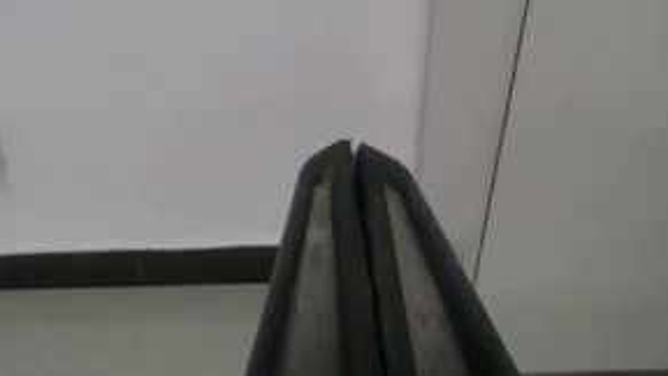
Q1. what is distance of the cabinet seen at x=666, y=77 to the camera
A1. approx. 0.524 m

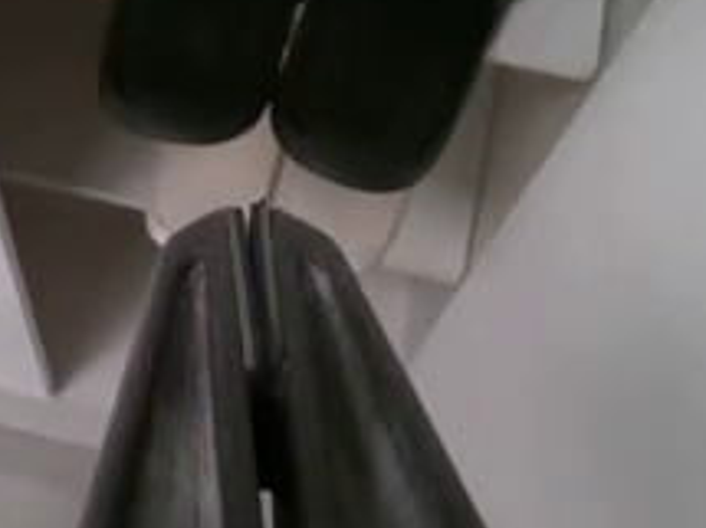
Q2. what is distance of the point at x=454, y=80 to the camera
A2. approx. 0.461 m

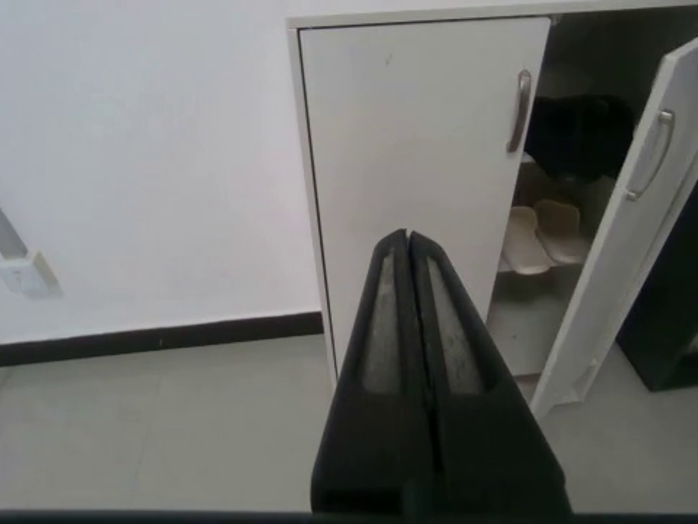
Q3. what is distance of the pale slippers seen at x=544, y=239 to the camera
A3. approx. 0.751 m

